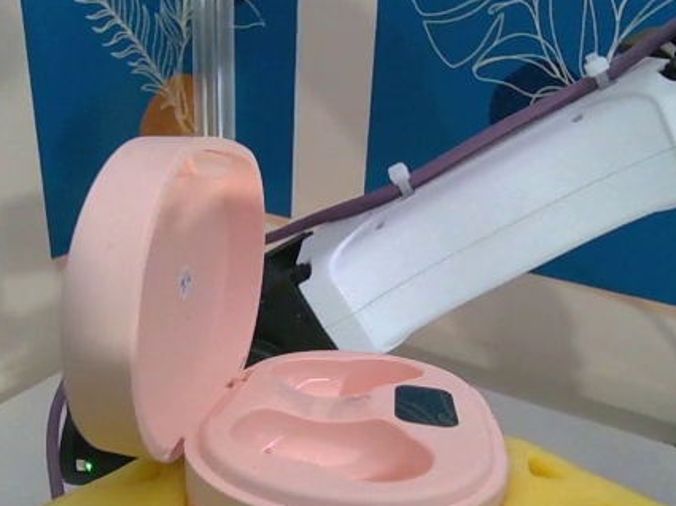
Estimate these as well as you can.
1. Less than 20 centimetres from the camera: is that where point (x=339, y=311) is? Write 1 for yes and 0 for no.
0
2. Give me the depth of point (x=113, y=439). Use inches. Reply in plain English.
Point (x=113, y=439) appears at a camera distance of 2.7 inches.
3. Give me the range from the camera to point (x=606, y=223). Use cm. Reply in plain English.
The depth of point (x=606, y=223) is 25.7 centimetres.
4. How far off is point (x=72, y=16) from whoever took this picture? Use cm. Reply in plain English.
In camera coordinates, point (x=72, y=16) has a depth of 67.1 centimetres.
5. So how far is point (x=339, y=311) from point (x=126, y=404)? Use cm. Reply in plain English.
In the real scene, point (x=339, y=311) and point (x=126, y=404) are separated by 21.0 centimetres, point to point.
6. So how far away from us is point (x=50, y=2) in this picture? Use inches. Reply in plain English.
From where the picture was taken, point (x=50, y=2) is about 25.3 inches away.
